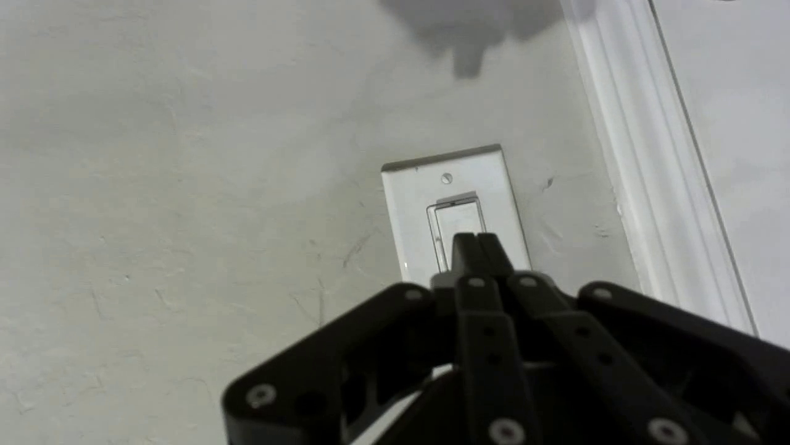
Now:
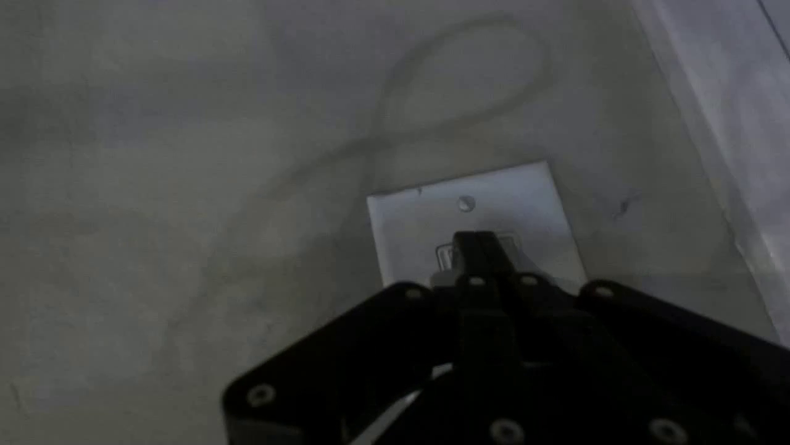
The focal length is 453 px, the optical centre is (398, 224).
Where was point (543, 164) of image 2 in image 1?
[498, 153]
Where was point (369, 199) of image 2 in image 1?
[382, 174]
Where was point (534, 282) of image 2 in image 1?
on the gripper
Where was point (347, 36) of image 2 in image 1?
[366, 54]
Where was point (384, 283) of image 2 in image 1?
[392, 230]
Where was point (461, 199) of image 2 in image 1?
[444, 175]
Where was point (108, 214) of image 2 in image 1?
[207, 181]
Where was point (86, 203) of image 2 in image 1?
[191, 173]
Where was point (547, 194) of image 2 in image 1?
[500, 174]
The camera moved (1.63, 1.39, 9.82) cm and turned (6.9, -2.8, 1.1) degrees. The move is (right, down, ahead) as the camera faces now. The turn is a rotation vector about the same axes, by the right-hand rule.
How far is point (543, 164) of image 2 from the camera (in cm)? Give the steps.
In image 1: (498, 153)
Lens distortion: small
Corrected for the turn = (498, 153) rotated by (-6.9, 2.8, -1.1) degrees = (519, 206)
Disparity in y = 206 − 164 = 42 px
Pixels from centre = 206 − 224 = -18 px
Depth = (focal length × move down − pixels from centre × move ahead) / disparity = (453 × 1.39 − (-18) × 9.82) / 42 = (629.67 − (-176.76)) / 42 = 806.43 / 42 = 19.2 cm
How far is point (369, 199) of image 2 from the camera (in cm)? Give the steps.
In image 1: (382, 174)
Lens distortion: small
Corrected for the turn = (382, 174) rotated by (-6.9, 2.8, -1.1) degrees = (404, 229)
Disparity in x = 404 − 369 = 35 px
Pixels from centre = 404 − 398 = 6 px
Depth = (focal length × move right − pixels from centre × move ahead) / disparity = (453 × 1.63 − 6 × 9.82) / 35 = (738.39 − 58.92) / 35 = 679.47 / 35 = 19.4 cm
